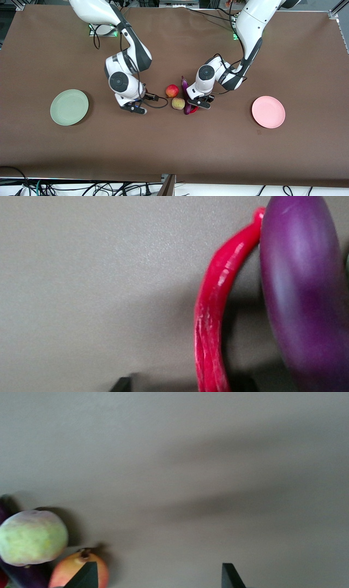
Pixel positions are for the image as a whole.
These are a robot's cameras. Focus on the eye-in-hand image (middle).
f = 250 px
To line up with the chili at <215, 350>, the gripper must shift right.
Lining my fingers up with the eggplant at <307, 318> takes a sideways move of 5.5 cm right.
